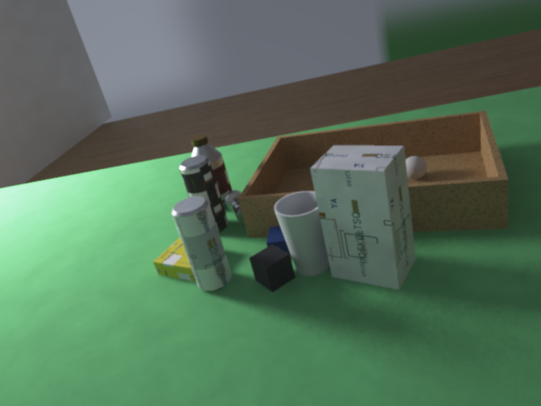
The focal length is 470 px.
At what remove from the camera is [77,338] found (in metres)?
0.647

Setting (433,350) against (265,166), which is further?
(265,166)

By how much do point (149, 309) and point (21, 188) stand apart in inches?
33.70

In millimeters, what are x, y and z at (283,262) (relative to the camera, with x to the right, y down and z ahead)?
(18, 81, 643)

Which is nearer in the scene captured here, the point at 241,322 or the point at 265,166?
the point at 241,322

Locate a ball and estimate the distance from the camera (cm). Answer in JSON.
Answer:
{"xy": [415, 167], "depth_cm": 80.9}

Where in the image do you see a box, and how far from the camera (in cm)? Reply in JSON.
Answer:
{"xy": [365, 213], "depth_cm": 56.5}

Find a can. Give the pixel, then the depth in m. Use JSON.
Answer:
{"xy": [202, 242], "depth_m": 0.636}

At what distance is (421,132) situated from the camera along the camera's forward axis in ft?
2.887

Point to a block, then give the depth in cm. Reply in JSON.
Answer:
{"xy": [272, 267], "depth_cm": 63.4}

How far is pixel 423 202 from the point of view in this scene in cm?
67.4

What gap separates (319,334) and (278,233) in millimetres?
206

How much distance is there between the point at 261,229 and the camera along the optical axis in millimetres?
772

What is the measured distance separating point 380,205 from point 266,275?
183 mm

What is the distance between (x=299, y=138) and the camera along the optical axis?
0.948 m

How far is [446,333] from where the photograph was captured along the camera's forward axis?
0.522 metres

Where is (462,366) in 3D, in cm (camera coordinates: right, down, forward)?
(19.0, 16.2, 48.2)

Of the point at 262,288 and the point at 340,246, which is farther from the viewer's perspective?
the point at 262,288

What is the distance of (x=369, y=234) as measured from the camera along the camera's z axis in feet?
1.893

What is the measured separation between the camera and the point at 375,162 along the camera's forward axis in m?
0.546
